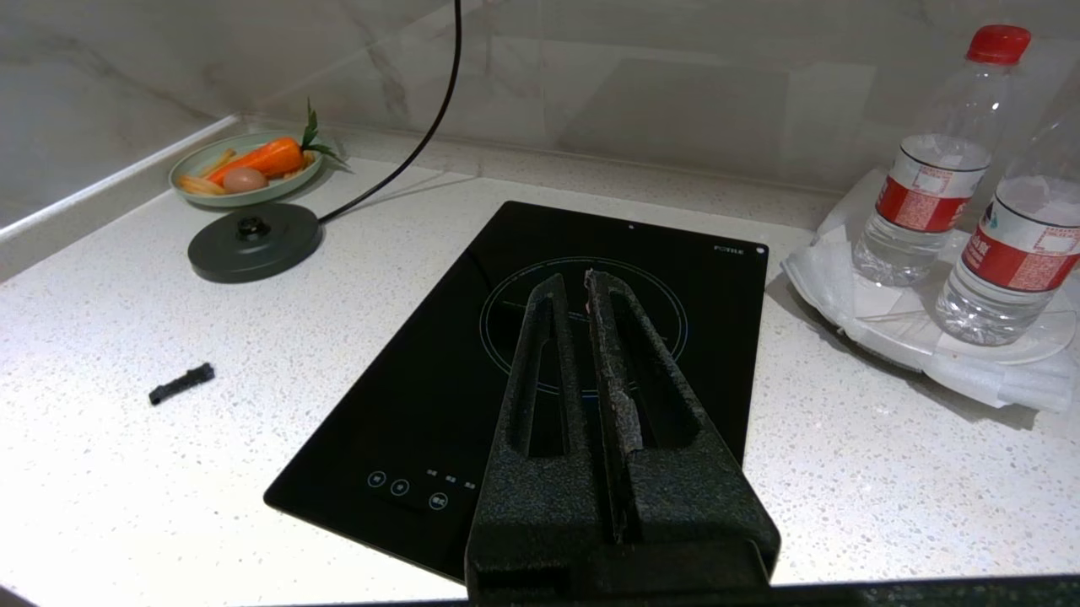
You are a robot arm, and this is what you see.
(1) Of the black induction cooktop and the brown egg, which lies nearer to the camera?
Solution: I'd say the black induction cooktop.
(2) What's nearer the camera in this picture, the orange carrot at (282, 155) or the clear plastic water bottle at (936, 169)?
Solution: Closer: the clear plastic water bottle
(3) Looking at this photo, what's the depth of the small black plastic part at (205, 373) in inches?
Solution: 18.9 in from the camera.
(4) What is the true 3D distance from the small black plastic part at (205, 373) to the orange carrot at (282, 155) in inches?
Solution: Approximately 13.9 in.
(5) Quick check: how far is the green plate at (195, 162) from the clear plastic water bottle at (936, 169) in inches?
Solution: 34.0 in
